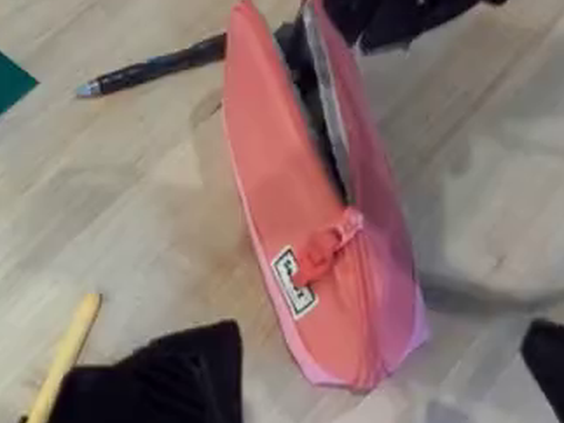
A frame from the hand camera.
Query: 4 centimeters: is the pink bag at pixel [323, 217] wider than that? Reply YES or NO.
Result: YES
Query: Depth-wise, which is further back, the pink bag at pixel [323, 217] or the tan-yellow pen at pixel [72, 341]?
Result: The tan-yellow pen is farther.
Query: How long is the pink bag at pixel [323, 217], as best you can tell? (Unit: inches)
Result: It's 7.4 inches long.
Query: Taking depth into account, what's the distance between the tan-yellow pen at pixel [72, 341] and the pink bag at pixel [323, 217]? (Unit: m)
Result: roughly 0.167 meters
